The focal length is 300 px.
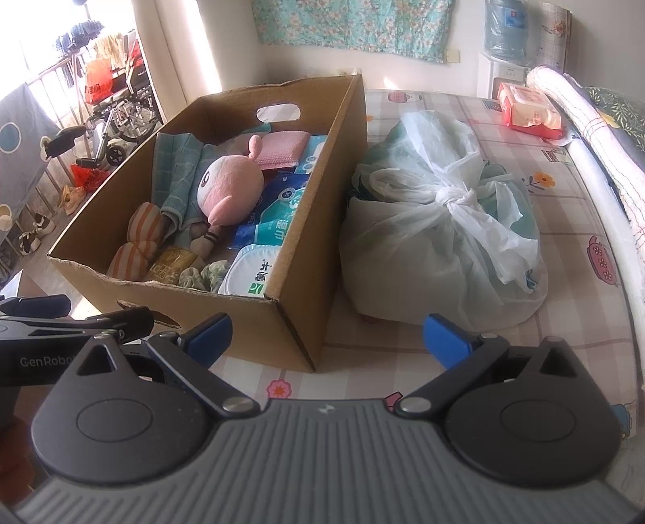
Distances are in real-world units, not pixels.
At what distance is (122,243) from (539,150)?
66.2 centimetres

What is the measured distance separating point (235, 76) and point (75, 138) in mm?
1115

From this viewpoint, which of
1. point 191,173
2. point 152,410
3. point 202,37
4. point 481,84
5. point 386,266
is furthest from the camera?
point 481,84

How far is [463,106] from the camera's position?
1.821 feet

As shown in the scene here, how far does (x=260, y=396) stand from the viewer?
24.1cm

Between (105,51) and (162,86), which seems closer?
(162,86)

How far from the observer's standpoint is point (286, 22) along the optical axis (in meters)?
1.481

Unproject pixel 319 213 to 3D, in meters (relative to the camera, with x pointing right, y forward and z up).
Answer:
(-0.005, 0.231, 0.023)

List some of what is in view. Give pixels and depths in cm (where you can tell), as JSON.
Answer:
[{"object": "cardboard box", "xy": [298, 282], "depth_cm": 19.6}, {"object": "tied white plastic bag", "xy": [440, 226], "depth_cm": 22.8}, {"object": "rolled blanket", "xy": [585, 121]}, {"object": "bed sheet", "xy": [564, 194], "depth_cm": 33.8}, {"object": "red tissue pack", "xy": [528, 109], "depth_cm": 41.9}, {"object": "pink plush toy", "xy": [230, 190], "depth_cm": 32.3}]

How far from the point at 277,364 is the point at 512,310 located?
8.55 inches

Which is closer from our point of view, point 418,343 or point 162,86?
point 418,343

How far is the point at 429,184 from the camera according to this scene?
0.244 m

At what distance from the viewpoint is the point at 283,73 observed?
1778mm

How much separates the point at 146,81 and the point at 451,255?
191.2 centimetres

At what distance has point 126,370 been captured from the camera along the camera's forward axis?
0.060 m

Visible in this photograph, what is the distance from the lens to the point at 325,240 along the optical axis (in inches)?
9.64

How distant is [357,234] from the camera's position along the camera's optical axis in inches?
9.86

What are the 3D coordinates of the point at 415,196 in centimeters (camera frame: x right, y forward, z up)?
(7.5, 24.9, 4.0)
